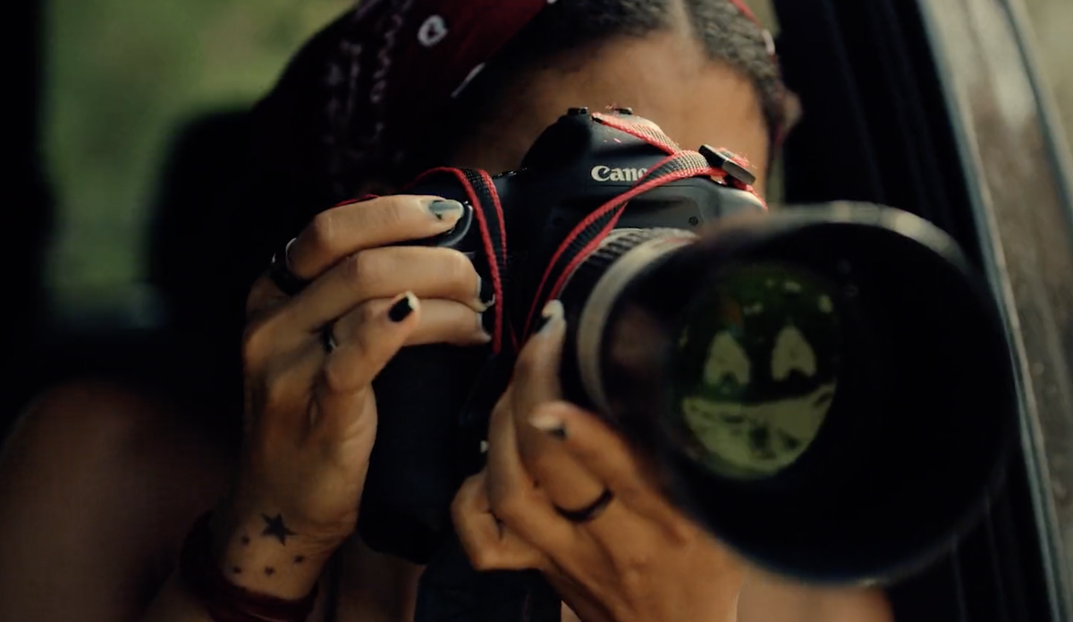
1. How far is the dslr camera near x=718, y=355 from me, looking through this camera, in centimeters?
44.8 cm.
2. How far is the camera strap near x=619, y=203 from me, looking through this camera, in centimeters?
52.1 cm.
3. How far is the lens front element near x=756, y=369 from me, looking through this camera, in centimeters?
45.2 cm.
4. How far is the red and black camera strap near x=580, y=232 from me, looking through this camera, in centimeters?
51.6 cm.
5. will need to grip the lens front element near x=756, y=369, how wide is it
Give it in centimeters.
6.9 cm.
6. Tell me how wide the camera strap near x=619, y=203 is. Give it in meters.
0.034 m.
